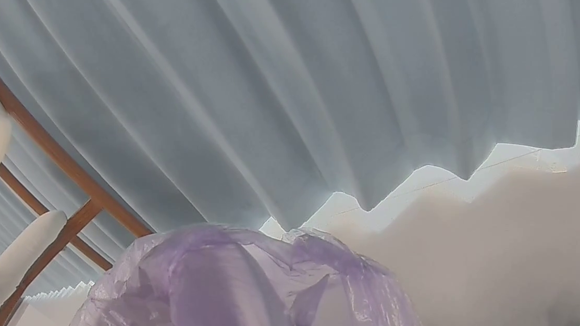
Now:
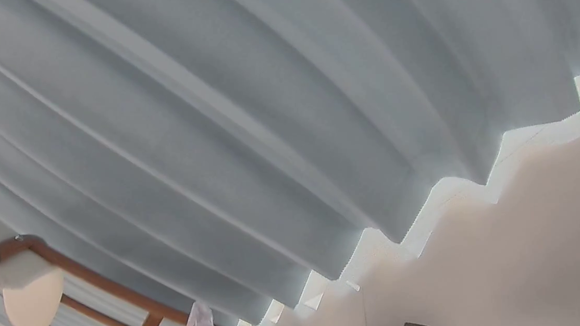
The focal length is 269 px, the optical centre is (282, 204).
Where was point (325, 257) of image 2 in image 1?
[290, 204]
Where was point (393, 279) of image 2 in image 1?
[352, 244]
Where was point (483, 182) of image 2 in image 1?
[465, 178]
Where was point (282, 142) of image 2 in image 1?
[298, 60]
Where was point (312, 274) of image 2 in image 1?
[270, 220]
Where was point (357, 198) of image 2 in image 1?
[346, 148]
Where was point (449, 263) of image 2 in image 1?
[413, 242]
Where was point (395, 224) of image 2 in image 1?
[371, 190]
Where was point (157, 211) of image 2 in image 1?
[136, 99]
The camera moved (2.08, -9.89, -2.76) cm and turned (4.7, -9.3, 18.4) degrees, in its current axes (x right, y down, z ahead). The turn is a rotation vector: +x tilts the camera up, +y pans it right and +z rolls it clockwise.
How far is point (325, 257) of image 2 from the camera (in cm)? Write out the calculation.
Match in image 1: (290, 204)
Lens distortion: small
Corrected for the turn = (290, 204) rotated by (-4.7, 9.3, -18.4) degrees = (337, 216)
Parallax in y = 216 − 257 = -41 px
Pixels from centre = 216 − 204 = 12 px
Depth = (focal length × move down − pixels from centre × move ahead) ÷ parallax = (269 × (-9.89) − 12 × (-2.76)) ÷ (-41) = (-2660.41 − (-33.12)) ÷ (-41) = -2627.29 ÷ (-41) = 64.1 cm
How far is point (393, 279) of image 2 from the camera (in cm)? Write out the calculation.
Match in image 1: (352, 244)
Lens distortion: too large to triangulate
Depth by eye ≈ 54.8 cm
